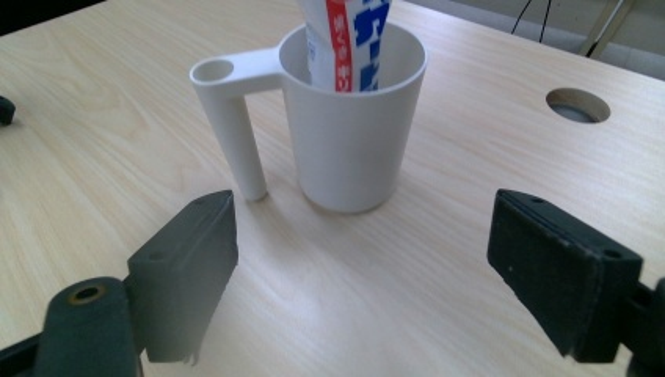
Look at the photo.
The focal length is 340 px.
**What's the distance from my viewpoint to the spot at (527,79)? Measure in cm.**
Depth: 31.7 cm.

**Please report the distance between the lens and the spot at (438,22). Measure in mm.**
The depth is 392 mm.

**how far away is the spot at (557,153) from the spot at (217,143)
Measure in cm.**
That's roughly 26.2 cm.

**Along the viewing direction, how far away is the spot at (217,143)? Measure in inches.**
About 10.6 in.

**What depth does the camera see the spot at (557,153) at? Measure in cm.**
25.6 cm, roughly.

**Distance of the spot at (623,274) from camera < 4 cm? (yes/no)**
no

